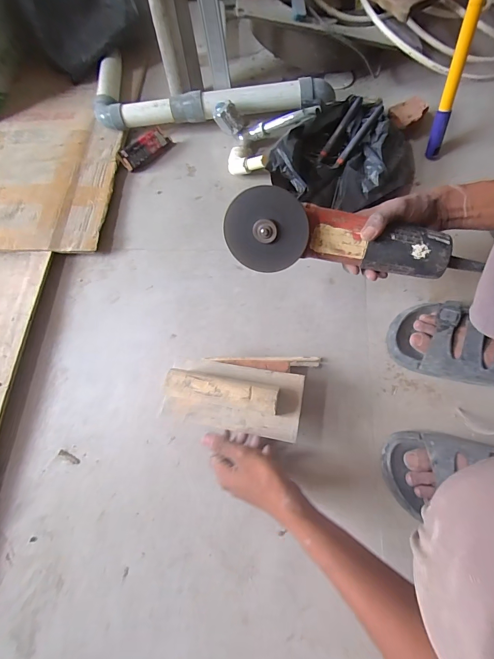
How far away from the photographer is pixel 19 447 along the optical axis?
0.572m

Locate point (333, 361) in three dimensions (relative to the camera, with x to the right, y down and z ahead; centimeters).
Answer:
(14.1, 4.7, 55.1)

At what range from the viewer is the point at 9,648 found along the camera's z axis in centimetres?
50.7

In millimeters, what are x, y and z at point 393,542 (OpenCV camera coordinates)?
(191, 268, 461)

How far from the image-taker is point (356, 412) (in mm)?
526

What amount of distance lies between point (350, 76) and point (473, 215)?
498 millimetres

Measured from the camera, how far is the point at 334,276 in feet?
1.898

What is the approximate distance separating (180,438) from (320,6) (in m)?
0.830

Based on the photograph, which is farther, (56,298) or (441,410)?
(56,298)

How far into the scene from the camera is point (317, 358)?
548mm

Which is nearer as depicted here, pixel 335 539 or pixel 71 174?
pixel 335 539

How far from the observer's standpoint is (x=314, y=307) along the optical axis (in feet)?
1.856

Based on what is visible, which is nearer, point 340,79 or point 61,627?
point 61,627

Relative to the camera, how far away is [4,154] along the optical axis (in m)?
0.713

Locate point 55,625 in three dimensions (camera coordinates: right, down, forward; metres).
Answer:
(-0.242, 0.375, 0.508)

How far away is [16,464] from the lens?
56.5 cm

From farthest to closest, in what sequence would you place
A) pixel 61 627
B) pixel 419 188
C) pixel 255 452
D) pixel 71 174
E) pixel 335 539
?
1. pixel 71 174
2. pixel 419 188
3. pixel 61 627
4. pixel 255 452
5. pixel 335 539

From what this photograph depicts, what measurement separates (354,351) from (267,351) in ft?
0.459

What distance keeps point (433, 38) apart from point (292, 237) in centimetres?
58.1

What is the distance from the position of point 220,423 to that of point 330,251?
27.4 cm

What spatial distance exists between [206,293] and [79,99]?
540mm

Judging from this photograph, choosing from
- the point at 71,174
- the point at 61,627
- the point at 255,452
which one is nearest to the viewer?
the point at 255,452

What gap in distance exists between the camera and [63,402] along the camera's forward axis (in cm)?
58.3
